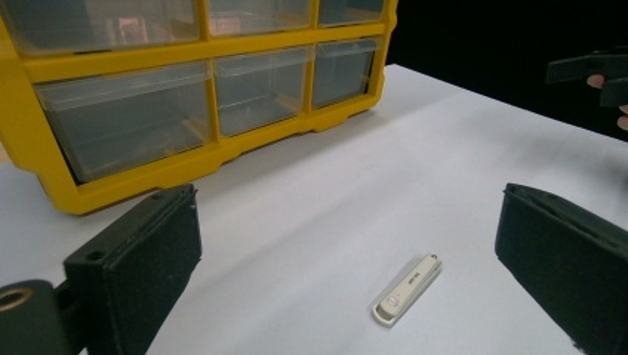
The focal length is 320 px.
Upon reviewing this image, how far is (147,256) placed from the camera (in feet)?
0.219

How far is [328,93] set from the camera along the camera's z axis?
40.4 cm

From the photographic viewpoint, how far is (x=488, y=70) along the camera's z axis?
0.936 meters

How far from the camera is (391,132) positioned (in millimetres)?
427

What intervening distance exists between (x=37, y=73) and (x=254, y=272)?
0.603 feet

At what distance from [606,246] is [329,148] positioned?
32.0 centimetres

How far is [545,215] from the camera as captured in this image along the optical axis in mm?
75

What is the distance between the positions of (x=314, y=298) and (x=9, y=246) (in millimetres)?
220

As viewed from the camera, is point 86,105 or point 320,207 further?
point 320,207

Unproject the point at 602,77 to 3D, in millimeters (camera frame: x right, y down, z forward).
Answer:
(315, -110, 350)

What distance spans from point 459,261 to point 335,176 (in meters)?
0.139

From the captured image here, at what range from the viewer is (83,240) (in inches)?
9.33

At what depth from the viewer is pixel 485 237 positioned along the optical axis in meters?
0.282

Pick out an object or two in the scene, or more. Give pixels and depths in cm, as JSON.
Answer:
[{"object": "stick", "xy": [406, 290], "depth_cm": 21.8}]

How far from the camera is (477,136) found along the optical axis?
44.0 centimetres

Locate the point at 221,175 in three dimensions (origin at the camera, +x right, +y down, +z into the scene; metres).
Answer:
(-0.092, -0.002, 0.317)

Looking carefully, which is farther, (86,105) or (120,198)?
(120,198)

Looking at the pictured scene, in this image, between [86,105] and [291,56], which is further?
[291,56]
